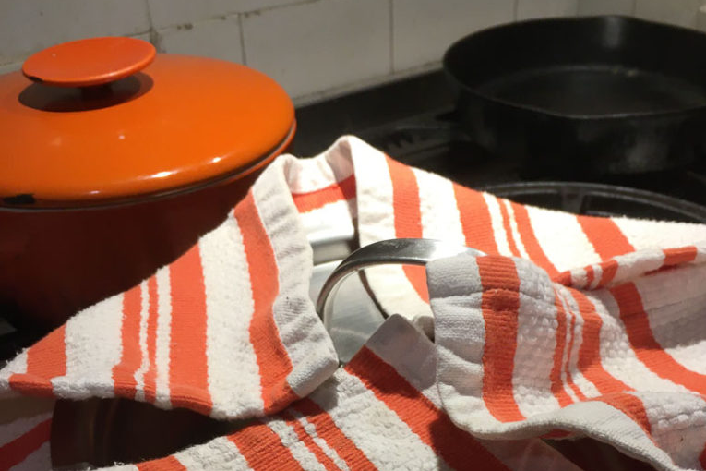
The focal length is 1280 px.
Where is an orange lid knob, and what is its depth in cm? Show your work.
Position in the image: (89, 62)
Endpoints: (23, 70), (156, 53)
Span in pixels = √((156 - 23)² + (70 - 53)²) = 134 px
Real span ≈ 8.9 cm
Depth = focal length × real span / span in pixels = 1280 × 8.9 / 134 = 85.0 cm
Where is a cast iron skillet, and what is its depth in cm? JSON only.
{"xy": [599, 92], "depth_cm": 112.4}
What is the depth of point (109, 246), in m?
0.826
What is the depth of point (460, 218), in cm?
78.8
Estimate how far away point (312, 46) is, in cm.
111.8
